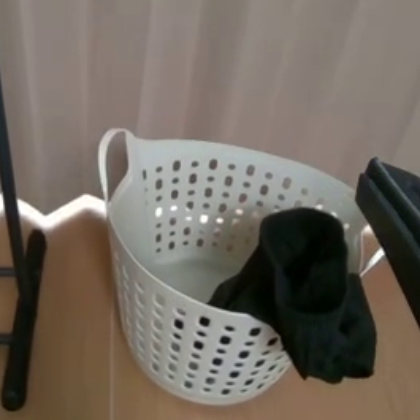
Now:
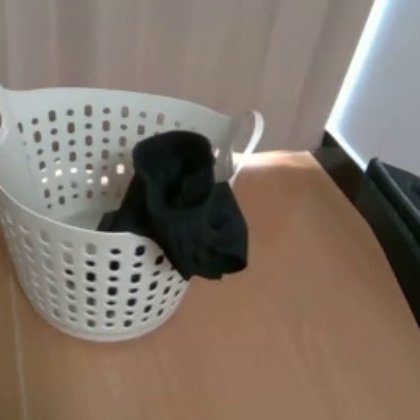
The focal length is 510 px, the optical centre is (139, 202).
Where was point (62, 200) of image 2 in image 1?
[172, 245]
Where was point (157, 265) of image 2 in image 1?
[269, 346]
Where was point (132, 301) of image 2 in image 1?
[235, 374]
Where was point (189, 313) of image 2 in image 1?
[288, 385]
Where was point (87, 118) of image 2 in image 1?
[211, 171]
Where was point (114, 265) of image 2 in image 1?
[225, 340]
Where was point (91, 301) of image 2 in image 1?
[193, 366]
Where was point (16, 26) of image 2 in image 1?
[153, 74]
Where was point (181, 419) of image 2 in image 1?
out of view
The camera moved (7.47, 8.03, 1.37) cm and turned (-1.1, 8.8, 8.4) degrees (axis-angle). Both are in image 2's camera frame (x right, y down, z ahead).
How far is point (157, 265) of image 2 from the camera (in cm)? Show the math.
In image 1: (269, 346)
Lens distortion: small
Without the rotation = (269, 346) rotated by (1.1, -8.8, -8.4) degrees = (206, 317)
Shift in y = 317 − 265 = 52 px
Pixels from centre = 317 − 202 = 115 px
Depth = (focal length × move down − pixels from centre × move ahead) ÷ shift = (510 × 8.03 − 115 × 1.37) ÷ 52 = (4095.3 − 157.55) ÷ 52 = 3937.75 ÷ 52 = 75.7 cm
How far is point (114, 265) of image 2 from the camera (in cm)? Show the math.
In image 1: (225, 340)
Lens distortion: small
Without the rotation = (225, 340) rotated by (1.1, -8.8, -8.4) degrees = (164, 319)
Shift in y = 319 − 265 = 54 px
Pixels from centre = 319 − 202 = 117 px
Depth = (focal length × move down − pixels from centre × move ahead) ÷ shift = (510 × 8.03 − 117 × 1.37) ÷ 54 = (4095.3 − 160.29) ÷ 54 = 3935.01 ÷ 54 = 72.9 cm
